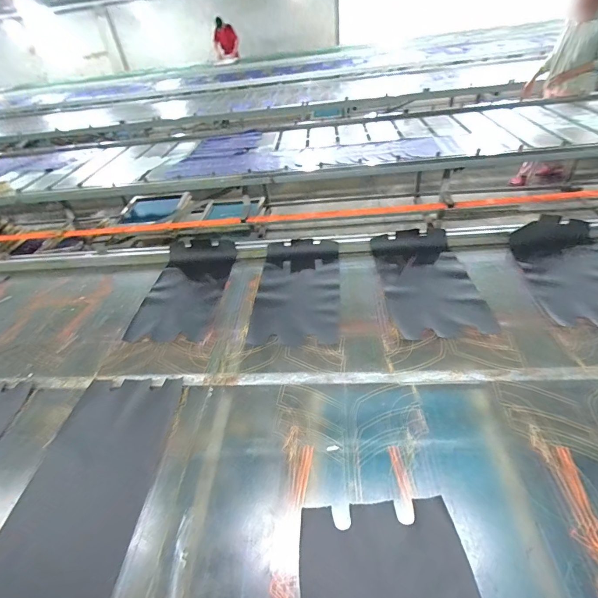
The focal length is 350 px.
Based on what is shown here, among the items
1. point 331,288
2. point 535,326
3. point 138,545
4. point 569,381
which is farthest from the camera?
point 331,288

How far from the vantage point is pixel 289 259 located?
148.1 cm

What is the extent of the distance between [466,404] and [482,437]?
86mm

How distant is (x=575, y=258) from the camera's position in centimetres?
133.5

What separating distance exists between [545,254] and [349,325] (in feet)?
2.84

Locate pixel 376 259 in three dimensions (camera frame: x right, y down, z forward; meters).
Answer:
(0.317, -0.161, 1.428)

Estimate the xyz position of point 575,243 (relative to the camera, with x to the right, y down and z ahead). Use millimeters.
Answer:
(1112, -221, 1408)

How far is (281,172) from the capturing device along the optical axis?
7.982ft

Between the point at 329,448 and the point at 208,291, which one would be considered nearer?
the point at 329,448

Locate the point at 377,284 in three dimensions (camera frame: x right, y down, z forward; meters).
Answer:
(0.295, -0.055, 1.307)

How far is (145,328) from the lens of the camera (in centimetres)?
124.6

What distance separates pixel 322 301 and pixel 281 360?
293 millimetres

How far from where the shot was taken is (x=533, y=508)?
71.2 cm

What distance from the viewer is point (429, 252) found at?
4.744 ft

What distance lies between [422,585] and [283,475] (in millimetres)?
328

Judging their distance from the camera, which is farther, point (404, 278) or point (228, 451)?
point (404, 278)

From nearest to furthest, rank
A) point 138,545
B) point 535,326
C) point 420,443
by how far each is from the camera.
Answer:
1. point 138,545
2. point 420,443
3. point 535,326

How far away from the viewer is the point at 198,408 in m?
0.95

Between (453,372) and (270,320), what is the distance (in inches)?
23.15

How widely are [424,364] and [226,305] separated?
713mm

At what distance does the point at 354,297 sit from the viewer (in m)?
1.25

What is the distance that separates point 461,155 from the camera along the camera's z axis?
7.166 feet
